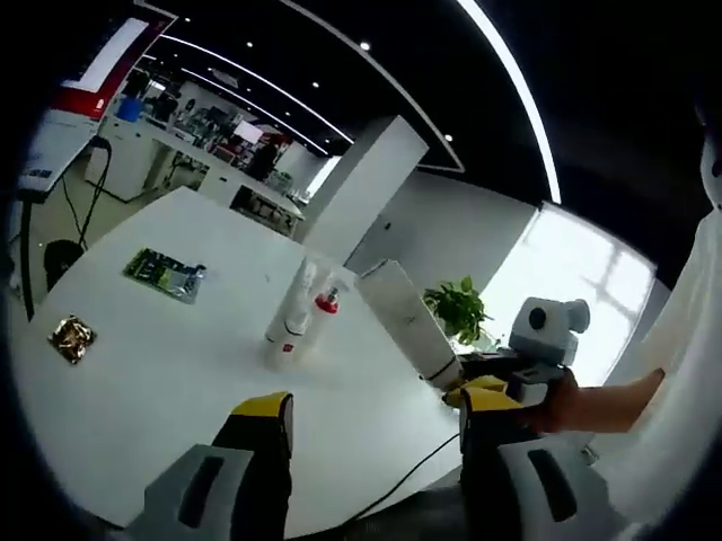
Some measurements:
Q1. distance from camera to the spot at pixel (348,487)?
A1. Around 8.7 inches.

Q2. Please give distance of the red-capped white bottle located at (325,307) from the spot at pixel (455,249).
A2. Around 111.2 inches.

Q3. distance from camera to the spot at pixel (251,339)?
A3. Around 14.5 inches.

Q4. Quick one: depth of the red-capped white bottle located at (325,307)?
A4. Around 15.1 inches.

Q5. Work out how far the spot at pixel (408,107) is from the camera's viewpoint.
A5. Around 100.0 inches.

Q6. How far does the camera sit from the spot at pixel (509,383)?
A6. Around 6.3 inches.

Q7. Distance from camera: which is greater, the spot at pixel (455,249) or the spot at pixel (423,442)?
A7. The spot at pixel (455,249).

Q8. For this image, determine the depth of the spot at pixel (570,282).
A8. Around 74.2 inches.

